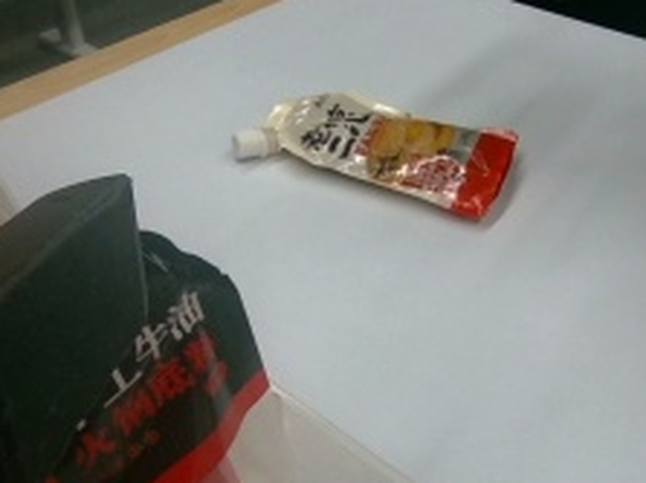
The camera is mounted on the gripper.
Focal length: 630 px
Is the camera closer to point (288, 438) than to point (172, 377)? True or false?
false
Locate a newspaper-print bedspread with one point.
not in this picture
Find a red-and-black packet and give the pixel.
(143, 435)
